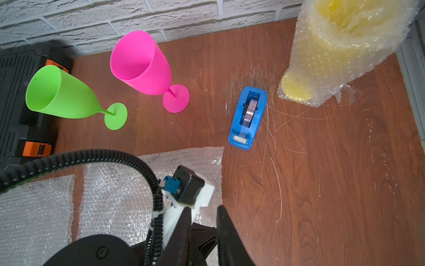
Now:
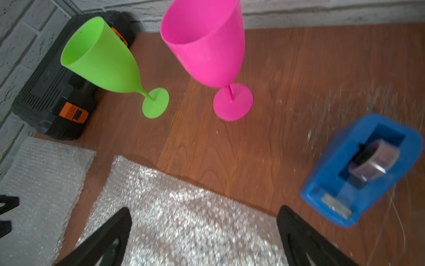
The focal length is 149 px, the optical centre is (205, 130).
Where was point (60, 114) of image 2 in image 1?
[24, 155]
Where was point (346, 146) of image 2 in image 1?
[239, 107]
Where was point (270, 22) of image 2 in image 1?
[187, 31]
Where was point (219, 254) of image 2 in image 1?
hidden
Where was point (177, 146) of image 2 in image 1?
[145, 143]
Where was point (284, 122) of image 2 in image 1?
[211, 102]
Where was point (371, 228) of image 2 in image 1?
[262, 144]
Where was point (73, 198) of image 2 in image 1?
[68, 218]
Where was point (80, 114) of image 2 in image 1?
[44, 148]
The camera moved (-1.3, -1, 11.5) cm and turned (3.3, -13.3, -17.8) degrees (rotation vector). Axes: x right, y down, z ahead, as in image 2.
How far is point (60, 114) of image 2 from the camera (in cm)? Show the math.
In image 1: (24, 155)
Lens distortion: small
With the camera's turn undone = (24, 155) rotated by (-3.3, 13.3, 17.8) degrees = (91, 117)
Disparity in x = 91 - 60 = 31 px
Pixels from centre = 91 - 205 = -114 px
Depth = (focal length × move right - pixels from centre × move ahead) / disparity = (149 × (-1.3) - (-114) × 11.5) / 31 = (-193.7 - (-1311)) / 31 = 1117.3 / 31 = 36.0 cm
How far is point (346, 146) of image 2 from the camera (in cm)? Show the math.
In image 1: (239, 107)
Lens distortion: small
With the camera's turn undone = (239, 107) rotated by (-3.3, 13.3, 17.8) degrees = (282, 132)
Disparity in x = 282 - 346 = -64 px
Pixels from centre = 282 - 205 = 77 px
Depth = (focal length × move right - pixels from centre × move ahead) / disparity = (149 × (-1.3) - 77 × 11.5) / (-64) = (-193.7 - 885.5) / (-64) = -1079.2 / (-64) = 16.9 cm
